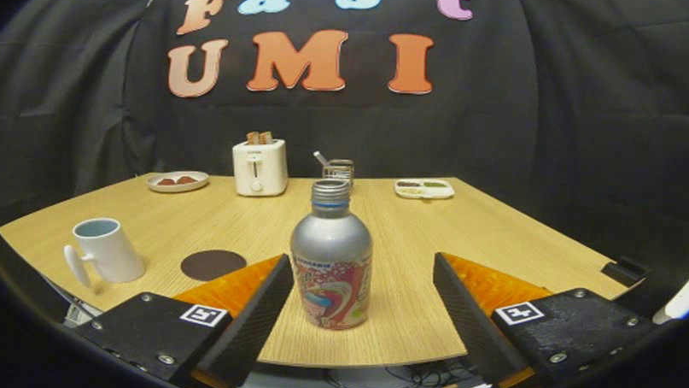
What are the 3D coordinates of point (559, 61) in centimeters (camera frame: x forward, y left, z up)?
(64.8, -74.1, 56.9)

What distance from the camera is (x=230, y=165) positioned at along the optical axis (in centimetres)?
105.1

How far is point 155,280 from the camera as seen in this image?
0.251 metres

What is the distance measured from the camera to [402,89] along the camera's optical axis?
2.875ft

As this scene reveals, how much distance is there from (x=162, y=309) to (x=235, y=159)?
62.8cm

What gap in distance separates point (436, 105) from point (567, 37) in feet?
2.100

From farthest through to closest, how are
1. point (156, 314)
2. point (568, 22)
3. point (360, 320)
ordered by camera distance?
point (568, 22), point (360, 320), point (156, 314)

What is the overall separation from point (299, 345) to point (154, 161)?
131.5 centimetres

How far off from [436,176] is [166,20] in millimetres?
1561

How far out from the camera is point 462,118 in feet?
2.944

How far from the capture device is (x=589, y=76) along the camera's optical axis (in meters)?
0.550

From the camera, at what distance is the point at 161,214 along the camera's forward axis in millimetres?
496

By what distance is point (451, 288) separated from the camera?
0.114 metres

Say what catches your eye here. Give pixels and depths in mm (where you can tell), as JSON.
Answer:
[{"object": "dark round coaster", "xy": [213, 264], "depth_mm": 316}, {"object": "wooden table", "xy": [451, 237], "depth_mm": 415}, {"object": "silver metal bottle", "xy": [331, 255], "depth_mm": 166}, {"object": "white toaster", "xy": [259, 166], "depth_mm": 651}, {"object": "white cup", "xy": [103, 251]}, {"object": "white divided tray", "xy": [424, 188], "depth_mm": 714}]

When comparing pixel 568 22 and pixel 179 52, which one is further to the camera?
pixel 179 52

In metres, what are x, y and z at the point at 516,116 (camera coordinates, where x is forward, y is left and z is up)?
(0.833, -0.586, 0.331)

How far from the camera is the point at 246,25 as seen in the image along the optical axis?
824 millimetres

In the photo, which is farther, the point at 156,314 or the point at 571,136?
the point at 571,136
